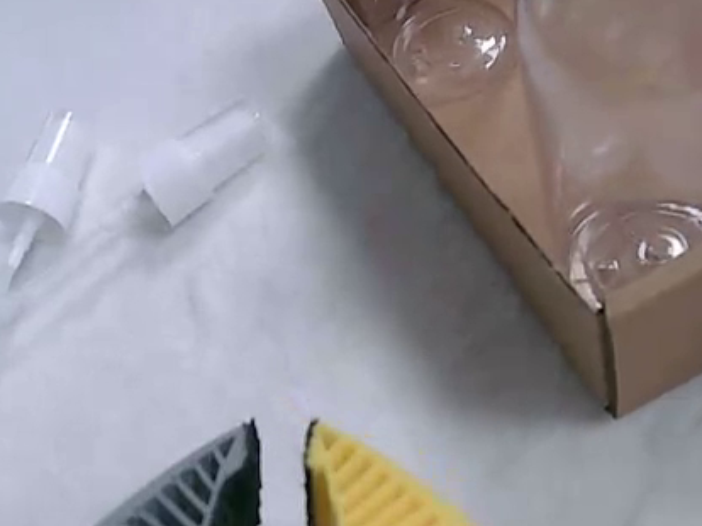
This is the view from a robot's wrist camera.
The range from the camera to point x=29, y=357 is 0.245 metres.
The camera's distance to point x=12, y=202 comes out to 0.265 metres.
Point x=102, y=180 lies at roughly 0.277 metres from the camera.
